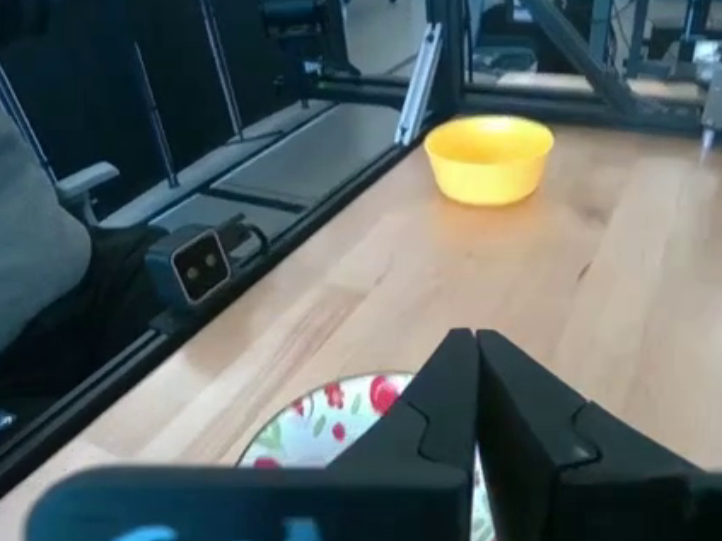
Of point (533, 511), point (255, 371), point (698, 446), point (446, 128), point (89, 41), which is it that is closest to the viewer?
point (533, 511)

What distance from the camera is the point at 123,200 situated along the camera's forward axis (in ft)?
8.511

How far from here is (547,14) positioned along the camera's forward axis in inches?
24.77

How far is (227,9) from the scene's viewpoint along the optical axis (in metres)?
2.834

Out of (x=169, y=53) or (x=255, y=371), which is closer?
(x=255, y=371)

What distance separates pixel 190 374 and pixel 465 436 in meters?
0.353

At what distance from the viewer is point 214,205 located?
246.6 cm

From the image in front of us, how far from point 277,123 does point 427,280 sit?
293.9cm

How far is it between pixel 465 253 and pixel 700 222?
20.9 cm

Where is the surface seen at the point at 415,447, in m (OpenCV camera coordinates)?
(0.006, 0.020, 0.061)

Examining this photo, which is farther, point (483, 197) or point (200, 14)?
point (200, 14)

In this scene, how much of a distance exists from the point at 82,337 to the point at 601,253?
490 millimetres

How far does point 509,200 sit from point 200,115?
2620 mm

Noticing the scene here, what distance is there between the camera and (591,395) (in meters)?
0.316

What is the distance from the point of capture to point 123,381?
39.3 cm

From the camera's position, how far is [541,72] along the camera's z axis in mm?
763

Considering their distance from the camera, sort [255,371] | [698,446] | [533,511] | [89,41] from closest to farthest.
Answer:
[533,511] → [698,446] → [255,371] → [89,41]

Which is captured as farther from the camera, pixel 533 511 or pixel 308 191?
pixel 308 191

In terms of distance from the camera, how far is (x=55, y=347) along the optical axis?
560 millimetres

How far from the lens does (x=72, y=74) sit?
230.3 centimetres

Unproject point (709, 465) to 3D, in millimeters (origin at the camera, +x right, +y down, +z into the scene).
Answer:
(177, 99, 264)

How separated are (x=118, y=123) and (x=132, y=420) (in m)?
2.434

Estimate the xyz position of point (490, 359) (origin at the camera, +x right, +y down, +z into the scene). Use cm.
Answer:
(2.1, 1.4, 8.8)
